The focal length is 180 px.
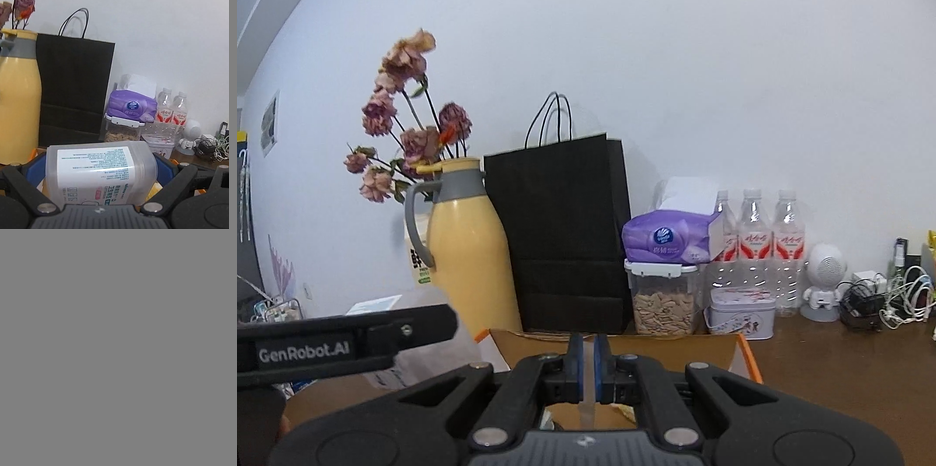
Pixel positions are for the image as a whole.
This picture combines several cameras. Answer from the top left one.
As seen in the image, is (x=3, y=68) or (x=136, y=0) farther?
(x=136, y=0)

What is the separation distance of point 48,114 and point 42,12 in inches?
13.98

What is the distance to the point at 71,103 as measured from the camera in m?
0.51

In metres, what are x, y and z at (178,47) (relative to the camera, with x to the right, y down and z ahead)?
(0.243, -0.248, 0.621)

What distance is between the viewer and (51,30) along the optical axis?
53.9 centimetres

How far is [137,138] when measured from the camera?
53.1 cm

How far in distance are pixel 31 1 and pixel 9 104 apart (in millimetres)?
260

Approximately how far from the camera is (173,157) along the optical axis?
61.4 centimetres

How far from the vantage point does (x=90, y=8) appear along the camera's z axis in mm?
539

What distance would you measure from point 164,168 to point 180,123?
552 mm

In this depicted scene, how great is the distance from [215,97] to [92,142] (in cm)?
55.0

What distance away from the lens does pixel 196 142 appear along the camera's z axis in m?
0.71

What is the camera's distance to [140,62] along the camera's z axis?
0.61m

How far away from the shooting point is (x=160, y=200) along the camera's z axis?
0.220ft

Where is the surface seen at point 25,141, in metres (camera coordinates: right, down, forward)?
(-0.206, 0.064, 0.384)

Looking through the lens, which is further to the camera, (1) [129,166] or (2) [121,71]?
(2) [121,71]

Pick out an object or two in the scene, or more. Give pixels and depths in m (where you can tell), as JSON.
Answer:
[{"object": "tissue pack", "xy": [132, 106], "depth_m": 0.502}, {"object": "orange-rimmed cardboard box", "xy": [174, 162]}, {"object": "yellow jug", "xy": [13, 113], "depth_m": 0.348}, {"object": "translucent plastic container", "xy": [101, 173], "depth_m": 0.112}, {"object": "black paper bag", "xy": [75, 93], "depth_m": 0.500}]

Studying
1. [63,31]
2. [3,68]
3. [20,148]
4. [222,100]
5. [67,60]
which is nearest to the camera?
[3,68]
